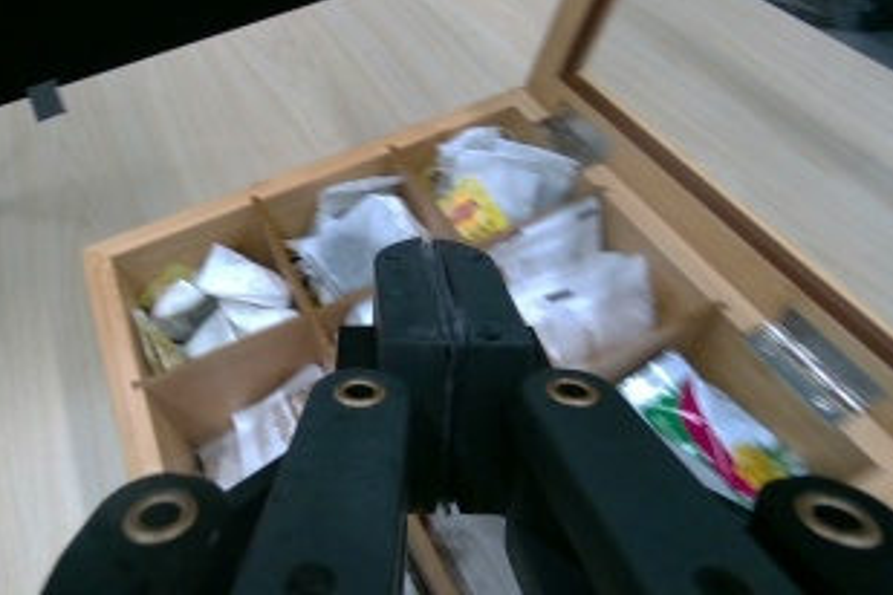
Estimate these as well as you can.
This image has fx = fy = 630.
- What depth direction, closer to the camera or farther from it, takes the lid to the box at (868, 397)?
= closer
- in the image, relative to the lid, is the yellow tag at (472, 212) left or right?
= left
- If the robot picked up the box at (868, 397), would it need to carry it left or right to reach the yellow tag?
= left
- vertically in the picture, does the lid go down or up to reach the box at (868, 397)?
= down
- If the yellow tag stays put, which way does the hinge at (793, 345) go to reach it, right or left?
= left
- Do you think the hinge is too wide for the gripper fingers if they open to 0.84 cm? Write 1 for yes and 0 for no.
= 1
